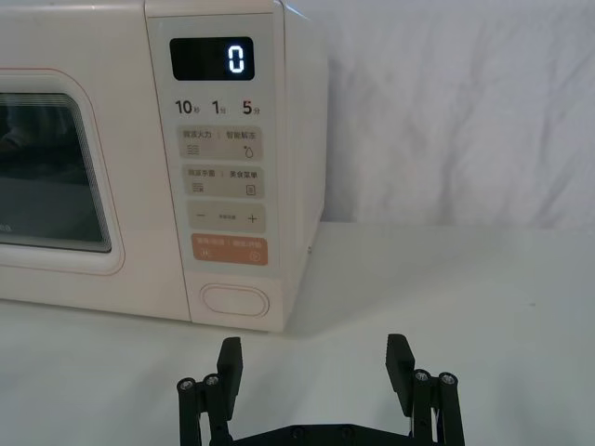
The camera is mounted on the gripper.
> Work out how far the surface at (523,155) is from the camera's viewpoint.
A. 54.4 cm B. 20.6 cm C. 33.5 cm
A.
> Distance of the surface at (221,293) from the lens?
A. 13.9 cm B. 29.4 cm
B.
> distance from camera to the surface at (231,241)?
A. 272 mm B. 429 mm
A.
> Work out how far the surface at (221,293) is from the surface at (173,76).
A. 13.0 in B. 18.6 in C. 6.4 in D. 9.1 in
C.
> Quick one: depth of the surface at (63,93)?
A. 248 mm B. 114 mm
A.
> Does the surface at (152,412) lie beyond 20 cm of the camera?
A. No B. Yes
B.
